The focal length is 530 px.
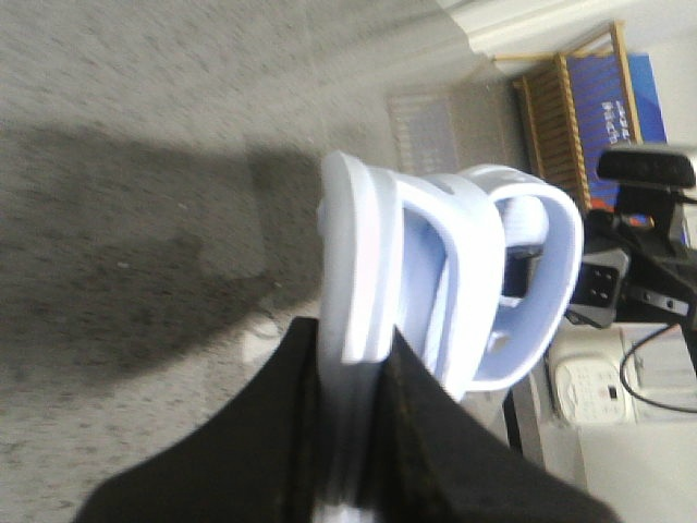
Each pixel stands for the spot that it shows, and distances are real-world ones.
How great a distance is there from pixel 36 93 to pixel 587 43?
1303mm

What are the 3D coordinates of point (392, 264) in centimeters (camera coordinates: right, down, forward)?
(0.8, 0.5, 10.4)

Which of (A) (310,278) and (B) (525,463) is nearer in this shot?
(B) (525,463)

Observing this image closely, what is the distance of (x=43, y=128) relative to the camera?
8.71 inches

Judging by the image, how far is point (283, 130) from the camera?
38.7 centimetres

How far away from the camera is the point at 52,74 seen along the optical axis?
229mm

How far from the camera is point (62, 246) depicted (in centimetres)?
22.0

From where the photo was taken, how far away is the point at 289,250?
369 mm

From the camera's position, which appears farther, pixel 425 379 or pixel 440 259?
pixel 440 259

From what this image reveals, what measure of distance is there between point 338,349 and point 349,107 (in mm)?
423

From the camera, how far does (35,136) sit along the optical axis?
217 millimetres

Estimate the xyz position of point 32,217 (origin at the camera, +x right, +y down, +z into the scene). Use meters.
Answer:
(-0.124, -0.008, 0.211)

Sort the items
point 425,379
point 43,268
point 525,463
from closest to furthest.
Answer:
point 525,463, point 425,379, point 43,268

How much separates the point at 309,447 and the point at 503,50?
1270 mm

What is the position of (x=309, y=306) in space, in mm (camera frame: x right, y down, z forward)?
(-28, 49, 379)

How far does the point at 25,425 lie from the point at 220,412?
0.525 ft

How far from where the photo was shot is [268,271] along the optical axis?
343 millimetres

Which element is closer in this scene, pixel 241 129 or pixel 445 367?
pixel 445 367

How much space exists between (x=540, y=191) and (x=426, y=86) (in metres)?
0.54

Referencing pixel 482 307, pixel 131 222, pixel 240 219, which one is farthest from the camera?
pixel 240 219

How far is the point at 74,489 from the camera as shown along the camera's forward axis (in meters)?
0.21

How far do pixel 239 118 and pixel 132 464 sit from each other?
207mm

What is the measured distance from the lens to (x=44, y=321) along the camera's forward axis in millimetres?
208
